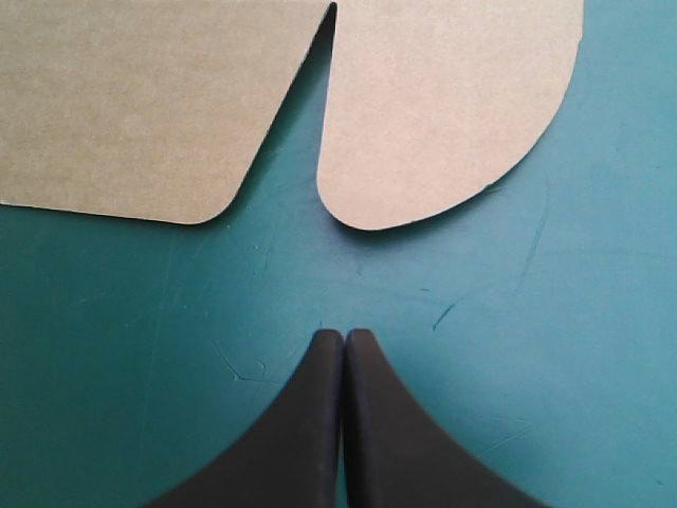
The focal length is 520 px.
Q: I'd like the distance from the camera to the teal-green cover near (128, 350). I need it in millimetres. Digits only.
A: 205
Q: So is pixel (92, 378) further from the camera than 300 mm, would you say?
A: No
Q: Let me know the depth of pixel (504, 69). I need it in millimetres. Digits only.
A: 206
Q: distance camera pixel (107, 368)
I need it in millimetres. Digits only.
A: 204
